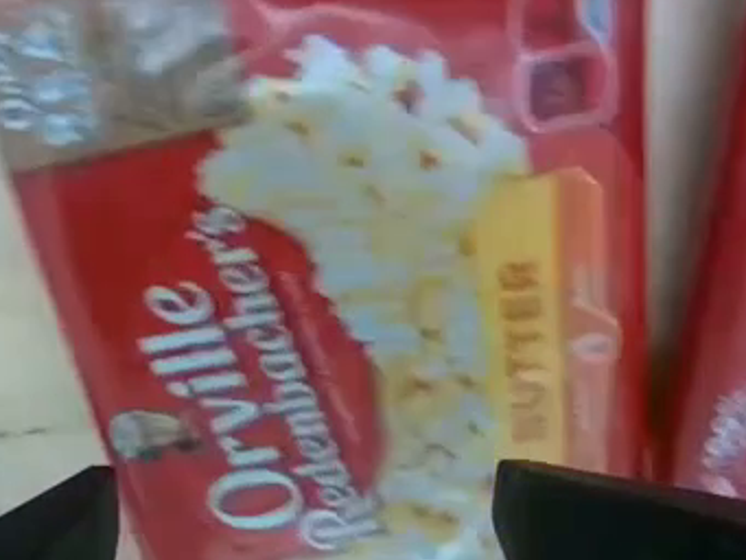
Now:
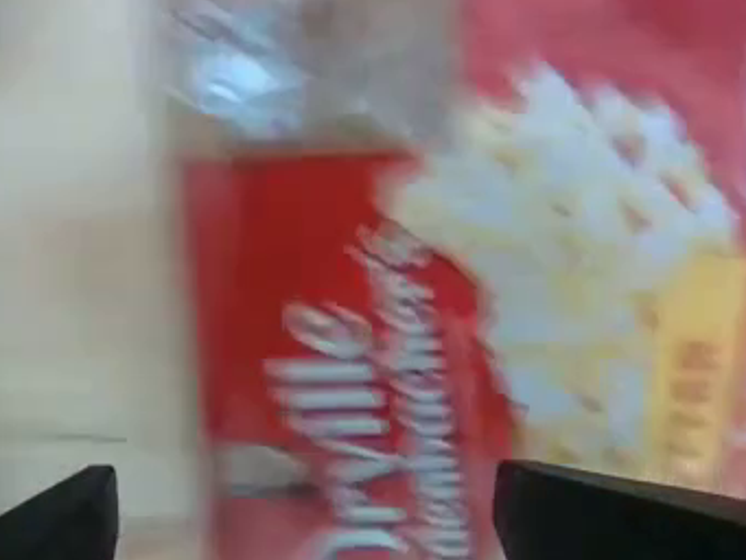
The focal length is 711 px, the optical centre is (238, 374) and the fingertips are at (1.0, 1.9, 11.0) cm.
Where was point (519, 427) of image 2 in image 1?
[369, 364]
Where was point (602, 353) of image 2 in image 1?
[428, 286]
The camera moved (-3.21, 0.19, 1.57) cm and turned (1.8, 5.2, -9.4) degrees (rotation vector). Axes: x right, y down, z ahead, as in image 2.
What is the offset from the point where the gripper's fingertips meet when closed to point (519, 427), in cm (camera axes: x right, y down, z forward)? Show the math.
In image 1: (369, 364)
Lens distortion: small
With the camera's turn undone = (369, 364) rotated by (-1.8, -5.2, 9.4) degrees = (302, 402)
Parallax in x = 302 - 519 = -217 px
Pixels from centre = 302 - 238 = 64 px
Depth = (focal length * move right - pixels from centre * move ahead) / parallax = (711 * (-3.21) - 64 * 1.57) / (-217) = (-2282.31 - 100.48) / (-217) = -2382.79 / (-217) = 11.0 cm
Right of the camera = (x - centre x) * depth / focal length = (519 - 238) * 11.0 / 711 = 4.3 cm
Down from the camera = (y - centre y) * depth / focal length = (427 - 374) * 11.0 / 711 = 0.8 cm
From the fingertips = (right, down, depth) - fingertips = (4.3, 0.8, 11.0) - (1.0, 1.9, 11.0) = (3.3, -1.1, 0.0) cm
Between the fingers? maybe
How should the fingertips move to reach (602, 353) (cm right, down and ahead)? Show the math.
In image 1: (428, 286)
Lens distortion: small
With the camera's turn undone = (428, 286) rotated by (-1.8, -5.2, 9.4) degrees = (370, 336)
Parallax in x = 370 - 602 = -232 px
Pixels from centre = 370 - 238 = 132 px
Depth = (focal length * move right - pixels from centre * move ahead) / parallax = (711 * (-3.21) - 132 * 1.57) / (-232) = (-2282.31 - 207.24) / (-232) = -2489.55 / (-232) = 10.7 cm
Right of the camera = (x - centre x) * depth / focal length = (602 - 238) * 10.7 / 711 = 5.5 cm
Down from the camera = (y - centre y) * depth / focal length = (353 - 374) * 10.7 / 711 = -0.3 cm
From the fingertips = (right, down, depth) - fingertips = (5.5, -0.3, 10.7) - (1.0, 1.9, 11.0) = (4.5, -2.2, -0.3) cm
Between the fingers? no
